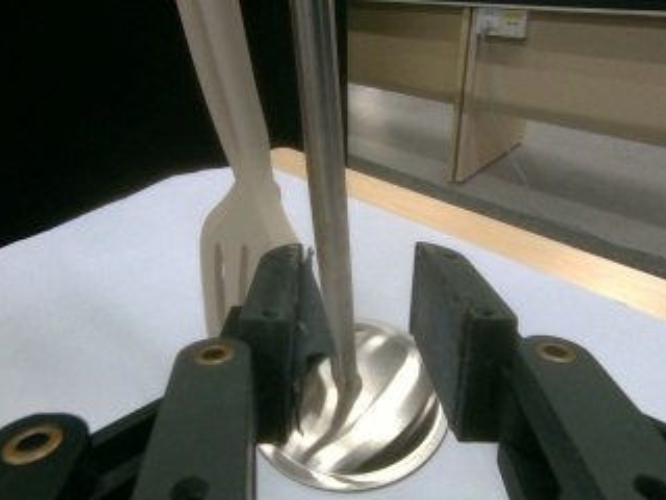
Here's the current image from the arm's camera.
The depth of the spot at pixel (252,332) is 75 millimeters.
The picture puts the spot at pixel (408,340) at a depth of 363 millimeters.
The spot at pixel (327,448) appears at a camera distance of 293 millimeters.
